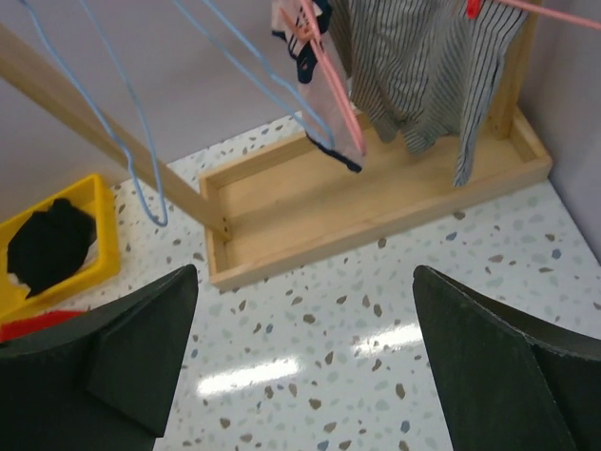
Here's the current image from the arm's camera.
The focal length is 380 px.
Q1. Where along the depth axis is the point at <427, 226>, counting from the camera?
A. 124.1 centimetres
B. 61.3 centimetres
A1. B

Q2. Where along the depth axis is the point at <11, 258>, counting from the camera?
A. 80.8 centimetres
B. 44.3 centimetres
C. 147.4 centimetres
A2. A

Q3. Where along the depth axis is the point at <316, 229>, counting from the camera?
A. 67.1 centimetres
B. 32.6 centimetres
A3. A

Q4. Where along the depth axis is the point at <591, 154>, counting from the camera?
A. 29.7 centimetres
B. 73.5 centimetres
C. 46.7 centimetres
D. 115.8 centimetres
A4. C

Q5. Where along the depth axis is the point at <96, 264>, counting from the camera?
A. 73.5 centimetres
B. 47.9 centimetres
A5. A

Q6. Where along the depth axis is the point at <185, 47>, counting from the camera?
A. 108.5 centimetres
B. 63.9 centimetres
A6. B

